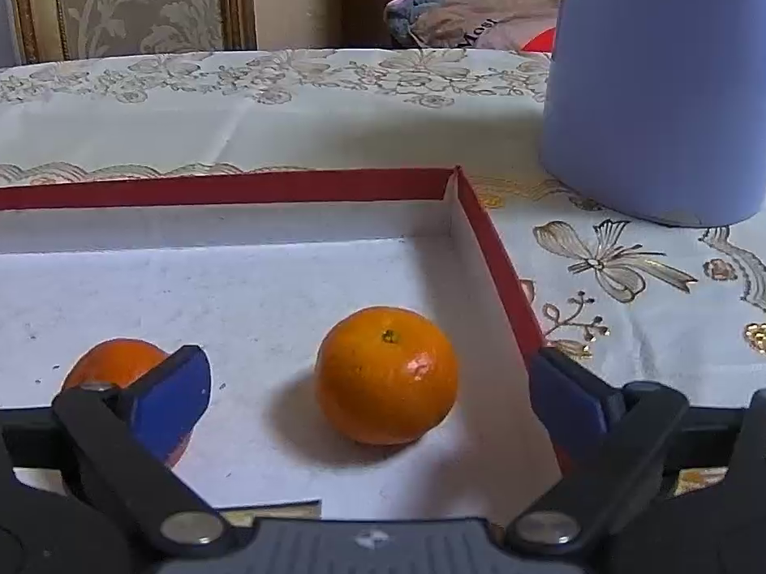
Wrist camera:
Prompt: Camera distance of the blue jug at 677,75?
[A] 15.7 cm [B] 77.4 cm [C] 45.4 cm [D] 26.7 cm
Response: [D]

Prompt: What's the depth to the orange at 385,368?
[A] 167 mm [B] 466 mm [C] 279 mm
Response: [A]

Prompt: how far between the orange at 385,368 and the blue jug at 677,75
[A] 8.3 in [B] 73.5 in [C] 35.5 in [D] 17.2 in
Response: [A]

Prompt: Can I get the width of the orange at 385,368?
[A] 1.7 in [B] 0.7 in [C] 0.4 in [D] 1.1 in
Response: [A]

